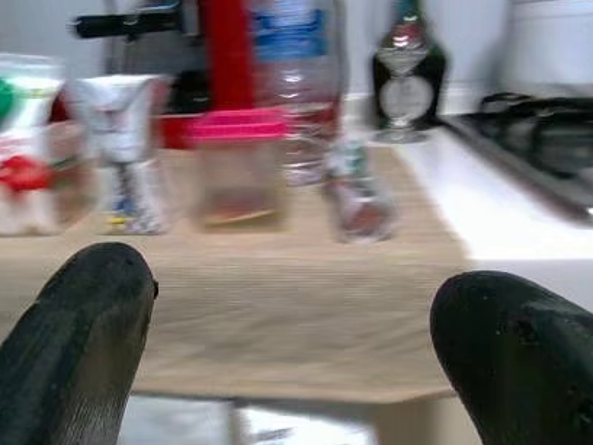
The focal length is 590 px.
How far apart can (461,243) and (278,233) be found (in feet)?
0.351

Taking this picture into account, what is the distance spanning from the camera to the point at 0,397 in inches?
2.28

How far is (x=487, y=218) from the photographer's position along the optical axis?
0.400 meters

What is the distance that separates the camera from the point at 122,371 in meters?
0.087

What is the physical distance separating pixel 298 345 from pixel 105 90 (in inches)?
7.36

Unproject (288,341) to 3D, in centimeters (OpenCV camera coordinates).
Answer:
(-0.5, 6.7, 33.2)

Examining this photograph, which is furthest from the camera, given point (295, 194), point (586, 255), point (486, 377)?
point (295, 194)

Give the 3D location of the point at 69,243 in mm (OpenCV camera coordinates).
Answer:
(-142, 13, 358)

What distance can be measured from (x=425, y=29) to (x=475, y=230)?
415 millimetres

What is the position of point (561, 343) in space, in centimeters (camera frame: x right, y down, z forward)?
(3.1, 1.4, 7.2)

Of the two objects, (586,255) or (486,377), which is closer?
(486,377)

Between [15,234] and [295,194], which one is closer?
[15,234]

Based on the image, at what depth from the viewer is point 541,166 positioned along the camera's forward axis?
480 mm

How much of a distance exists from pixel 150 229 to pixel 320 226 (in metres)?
0.108

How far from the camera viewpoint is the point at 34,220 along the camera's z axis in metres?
0.371

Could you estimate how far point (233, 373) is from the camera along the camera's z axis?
0.339 metres

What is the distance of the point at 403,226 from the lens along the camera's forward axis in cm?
37.0

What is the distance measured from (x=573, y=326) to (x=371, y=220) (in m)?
0.266

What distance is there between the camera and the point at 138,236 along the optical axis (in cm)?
37.0

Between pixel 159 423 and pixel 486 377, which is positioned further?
pixel 159 423

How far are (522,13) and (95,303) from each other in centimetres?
67.2

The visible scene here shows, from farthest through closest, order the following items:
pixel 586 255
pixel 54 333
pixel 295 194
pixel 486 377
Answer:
pixel 295 194 > pixel 586 255 > pixel 486 377 > pixel 54 333

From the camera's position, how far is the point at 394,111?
741 mm
